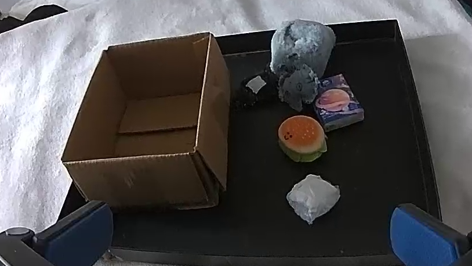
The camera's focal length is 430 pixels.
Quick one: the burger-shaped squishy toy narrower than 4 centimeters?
no
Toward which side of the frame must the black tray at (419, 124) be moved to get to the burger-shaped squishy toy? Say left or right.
left
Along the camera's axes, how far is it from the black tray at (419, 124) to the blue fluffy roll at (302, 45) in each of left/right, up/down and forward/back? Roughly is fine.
left 12 centimeters, up 9 centimeters and forward 7 centimeters
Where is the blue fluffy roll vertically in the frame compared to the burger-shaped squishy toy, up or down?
up
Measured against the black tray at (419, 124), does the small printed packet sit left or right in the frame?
left
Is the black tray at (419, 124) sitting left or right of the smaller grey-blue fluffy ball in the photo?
right
